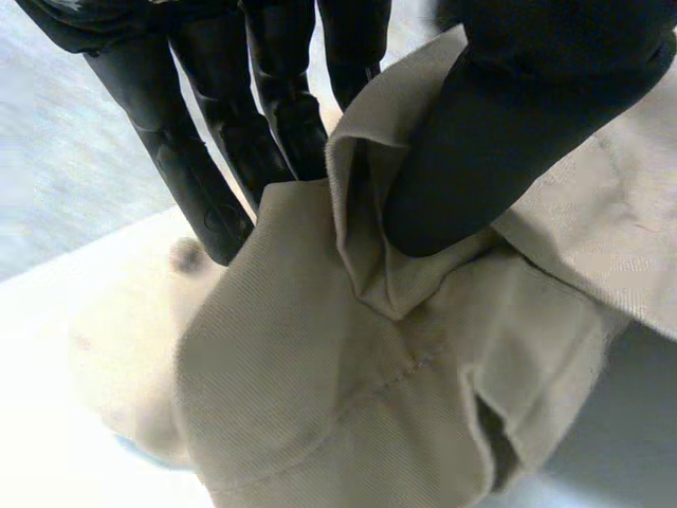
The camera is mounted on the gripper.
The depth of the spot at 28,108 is fifty-seven centimetres.
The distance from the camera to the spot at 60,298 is fifty-one centimetres.
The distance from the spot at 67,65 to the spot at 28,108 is eight centimetres.
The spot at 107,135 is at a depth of sixty-two centimetres.
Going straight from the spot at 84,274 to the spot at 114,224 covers thirteen centimetres.
